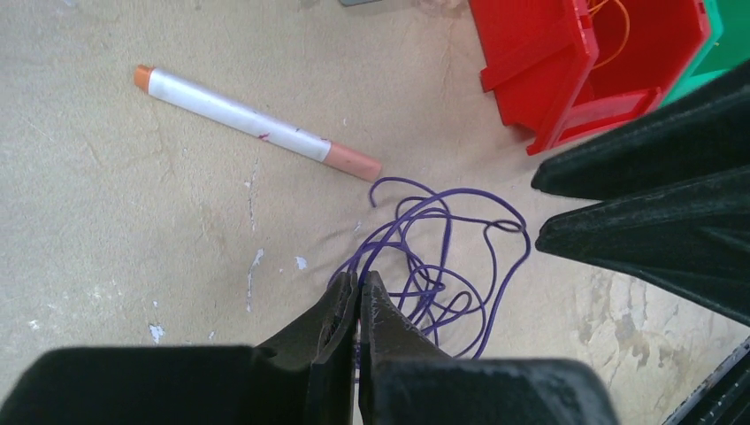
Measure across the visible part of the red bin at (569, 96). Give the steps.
Real size ≈ 13.3 cm
Edges: (481, 77), (678, 77)
Size in the image = 678 − 481 = 197 px
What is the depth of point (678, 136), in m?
0.099
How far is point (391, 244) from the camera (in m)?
0.217
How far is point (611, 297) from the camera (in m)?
0.294
